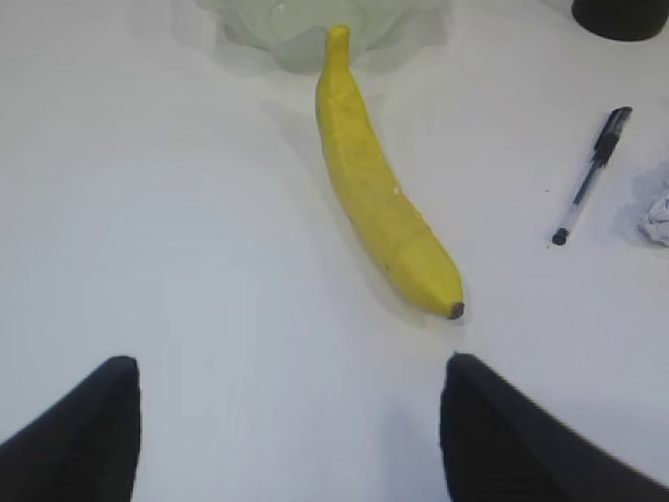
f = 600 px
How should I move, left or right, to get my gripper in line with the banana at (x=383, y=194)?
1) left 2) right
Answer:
2)
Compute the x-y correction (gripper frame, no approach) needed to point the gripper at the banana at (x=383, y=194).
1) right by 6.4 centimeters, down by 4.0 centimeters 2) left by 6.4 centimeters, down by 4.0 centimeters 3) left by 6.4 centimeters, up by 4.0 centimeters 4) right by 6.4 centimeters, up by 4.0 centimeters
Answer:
1)
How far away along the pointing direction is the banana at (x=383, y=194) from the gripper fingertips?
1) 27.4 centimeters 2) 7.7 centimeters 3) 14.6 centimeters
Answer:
1)
